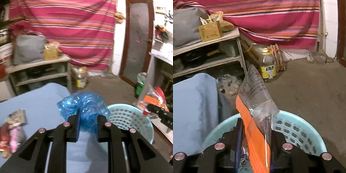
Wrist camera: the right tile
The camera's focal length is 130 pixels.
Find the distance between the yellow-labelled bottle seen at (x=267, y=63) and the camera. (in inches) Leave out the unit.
48.0
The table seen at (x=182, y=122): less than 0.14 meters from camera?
No
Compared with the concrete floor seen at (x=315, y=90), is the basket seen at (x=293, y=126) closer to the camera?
Yes
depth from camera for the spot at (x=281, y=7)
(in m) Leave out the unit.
1.142
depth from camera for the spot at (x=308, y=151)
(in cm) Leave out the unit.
25.0
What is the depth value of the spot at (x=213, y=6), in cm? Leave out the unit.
101.4
